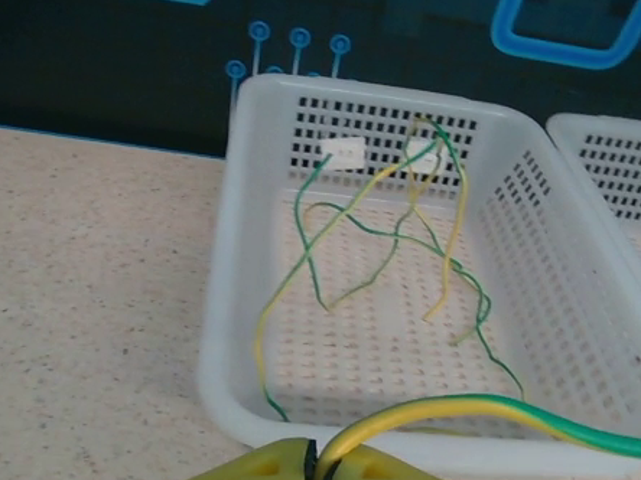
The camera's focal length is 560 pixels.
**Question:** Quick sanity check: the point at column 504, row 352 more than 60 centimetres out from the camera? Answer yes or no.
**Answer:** no

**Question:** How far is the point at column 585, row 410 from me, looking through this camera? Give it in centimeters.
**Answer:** 34.9 centimetres

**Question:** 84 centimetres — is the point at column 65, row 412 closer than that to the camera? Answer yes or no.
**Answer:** yes

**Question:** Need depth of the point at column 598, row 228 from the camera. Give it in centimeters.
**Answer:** 39.7 centimetres

